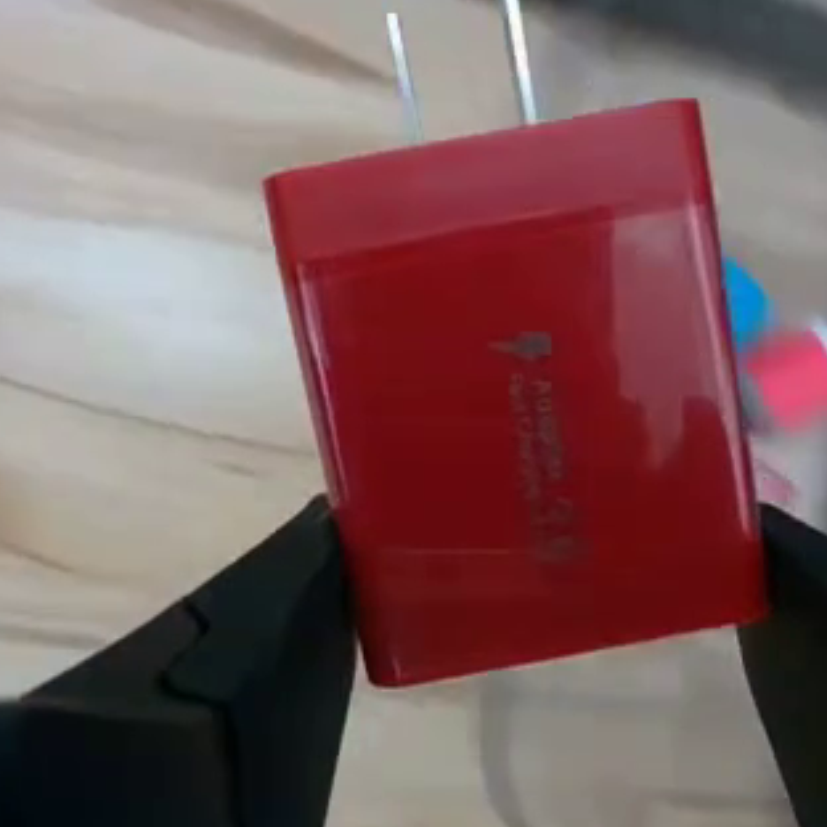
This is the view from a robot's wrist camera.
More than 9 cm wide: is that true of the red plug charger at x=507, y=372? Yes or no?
no
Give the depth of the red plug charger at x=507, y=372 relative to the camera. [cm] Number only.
8.6
